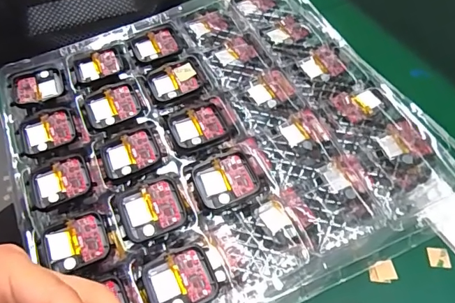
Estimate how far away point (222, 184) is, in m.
0.30
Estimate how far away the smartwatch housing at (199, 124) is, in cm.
33.2
